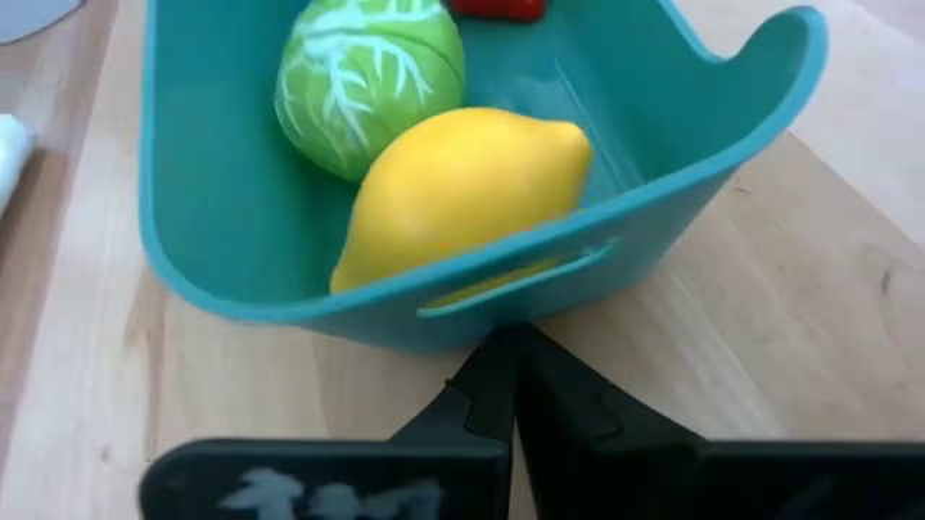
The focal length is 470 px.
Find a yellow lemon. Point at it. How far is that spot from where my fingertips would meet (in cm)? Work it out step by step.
Where the fingertips would meet: at (510, 343), depth ≈ 10.9 cm
Yellow lemon: at (477, 175), depth ≈ 8.8 cm
Ahead = object depth - fingertip depth = 8.8 - 10.9 = -2.1 cm
Right of the fingertips ≈ -0.8 cm
Down from the fingertips ≈ -3.5 cm
Total distance = √(ahead² + right² + down²) = √((-2.1)² + (-0.8)² + (-3.5)²) = 4.2 cm
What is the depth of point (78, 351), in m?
0.144
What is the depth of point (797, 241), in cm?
11.1
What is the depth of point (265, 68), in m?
0.140
